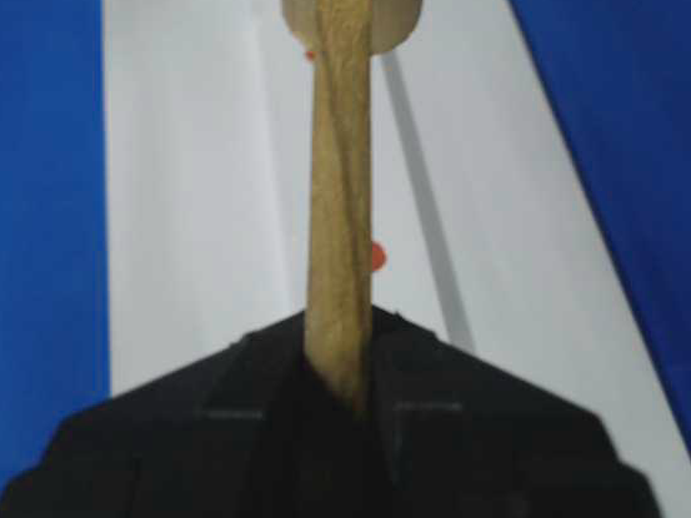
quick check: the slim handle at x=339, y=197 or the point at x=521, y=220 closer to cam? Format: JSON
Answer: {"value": "slim handle at x=339, y=197"}
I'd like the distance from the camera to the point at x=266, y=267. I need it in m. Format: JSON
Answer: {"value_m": 0.361}
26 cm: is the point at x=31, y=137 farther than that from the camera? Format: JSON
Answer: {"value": true}
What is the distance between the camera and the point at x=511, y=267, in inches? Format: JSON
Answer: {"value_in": 14.3}
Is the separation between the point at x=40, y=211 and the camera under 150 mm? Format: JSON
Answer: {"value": false}
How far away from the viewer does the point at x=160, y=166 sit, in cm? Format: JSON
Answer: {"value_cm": 39.1}
